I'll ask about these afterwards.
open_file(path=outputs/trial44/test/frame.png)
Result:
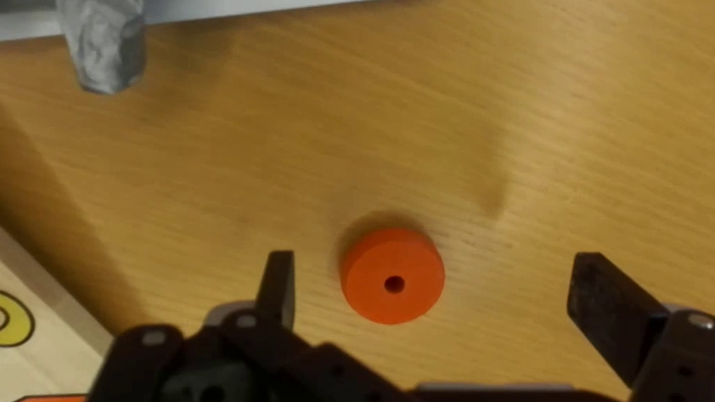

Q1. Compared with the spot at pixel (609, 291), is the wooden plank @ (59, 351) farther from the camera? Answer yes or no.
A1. Yes.

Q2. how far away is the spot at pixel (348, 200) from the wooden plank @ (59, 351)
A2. 4.2 inches.

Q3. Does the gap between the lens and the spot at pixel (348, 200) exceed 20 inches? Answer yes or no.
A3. No.

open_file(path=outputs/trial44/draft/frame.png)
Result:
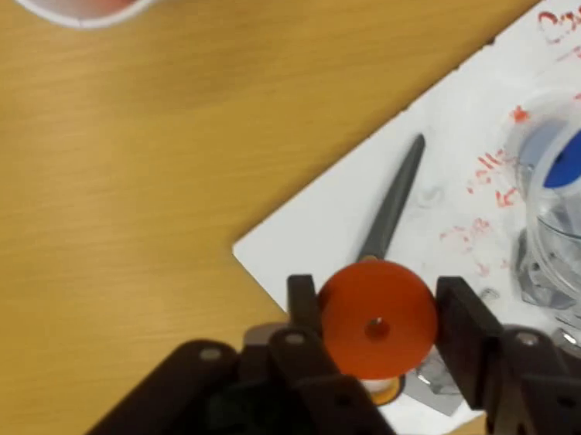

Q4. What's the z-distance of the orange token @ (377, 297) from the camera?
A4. 6.3 inches.

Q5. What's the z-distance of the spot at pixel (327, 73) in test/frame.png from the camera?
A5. 6.4 inches.

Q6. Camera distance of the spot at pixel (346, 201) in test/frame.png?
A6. 7.1 inches.

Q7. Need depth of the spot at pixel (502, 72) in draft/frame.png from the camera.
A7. 12.6 inches.

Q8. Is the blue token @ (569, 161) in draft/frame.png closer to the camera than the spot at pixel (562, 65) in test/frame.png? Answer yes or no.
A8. No.

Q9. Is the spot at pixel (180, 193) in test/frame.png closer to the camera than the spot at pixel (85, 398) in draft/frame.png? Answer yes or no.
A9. Yes.

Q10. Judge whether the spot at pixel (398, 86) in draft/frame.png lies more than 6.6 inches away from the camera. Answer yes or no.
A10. Yes.

